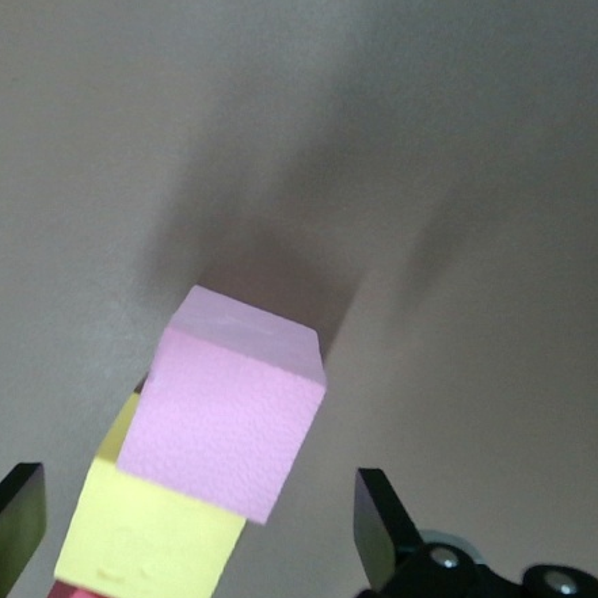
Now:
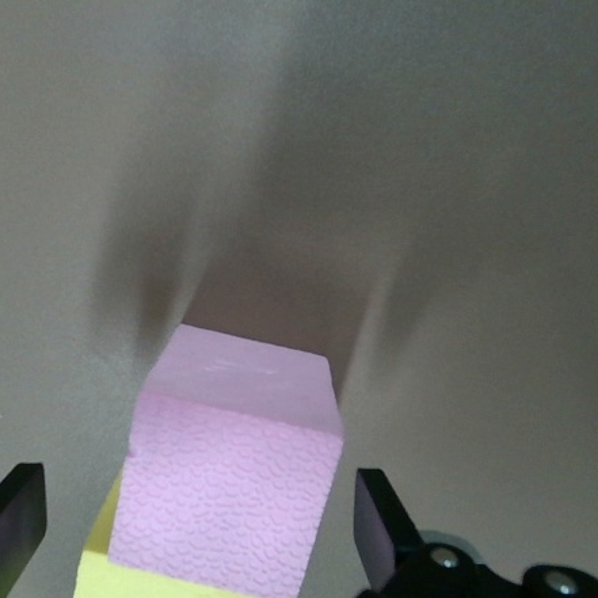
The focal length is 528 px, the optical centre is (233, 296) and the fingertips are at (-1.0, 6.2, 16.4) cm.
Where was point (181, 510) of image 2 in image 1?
[183, 431]
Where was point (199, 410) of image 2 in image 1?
[213, 349]
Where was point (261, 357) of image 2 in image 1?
[262, 321]
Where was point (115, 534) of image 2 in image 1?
[125, 446]
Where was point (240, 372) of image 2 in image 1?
[246, 328]
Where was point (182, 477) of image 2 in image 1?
[189, 404]
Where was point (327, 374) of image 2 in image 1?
[316, 342]
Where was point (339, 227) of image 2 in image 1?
[343, 220]
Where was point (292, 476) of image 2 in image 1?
[279, 414]
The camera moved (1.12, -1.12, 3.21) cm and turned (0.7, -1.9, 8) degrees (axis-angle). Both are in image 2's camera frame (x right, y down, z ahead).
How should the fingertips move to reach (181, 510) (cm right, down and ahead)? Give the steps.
Same point in image 1: (183, 431)
Lens distortion: small
Corrected for the turn = (183, 431) rotated by (-0.7, 1.9, -8) degrees = (220, 442)
Disparity in y = 442 - 510 = -68 px
Pixels from centre = 442 - 296 = 146 px
Depth = (focal length × move down - pixels from centre × move ahead) / disparity = (528 × (-1.12) - 146 × 3.21) / (-68) = (-591.36 - 468.66) / (-68) = -1060.02 / (-68) = 15.6 cm
Right of the camera = (x - centre x) × depth / focal length = (181 - 233) × 15.6 / 528 = -1.5 cm
Down from the camera = (y - centre y) × depth / focal length = (510 - 296) × 15.6 / 528 = 6.3 cm
From the fingertips = (right, down, depth) - fingertips = (-1.5, 6.3, 15.6) - (-1.0, 6.2, 16.4) = (-0.5, 0.1, -0.8) cm
Would closing now pinch that exact spot? yes
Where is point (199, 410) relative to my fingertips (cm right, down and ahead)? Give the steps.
Same point in image 1: (213, 349)
Lens distortion: small
Corrected for the turn = (213, 349) rotated by (-0.7, 1.9, -8) degrees = (238, 357)
Disparity in y = 357 - 410 = -53 px
Pixels from centre = 357 - 296 = 61 px
Depth = (focal length × move down - pixels from centre × move ahead) / disparity = (528 × (-1.12) - 61 × 3.21) / (-53) = (-591.36 - 195.81) / (-53) = -787.17 / (-53) = 14.9 cm
Right of the camera = (x - centre x) × depth / focal length = (199 - 233) × 14.9 / 528 = -1.0 cm
Down from the camera = (y - centre y) × depth / focal length = (410 - 296) × 14.9 / 528 = 3.2 cm
From the fingertips = (right, down, depth) - fingertips = (-1.0, 3.2, 14.9) - (-1.0, 6.2, 16.4) = (0.0, -3.0, -1.5) cm
Would closing now pinch that exact spot? no
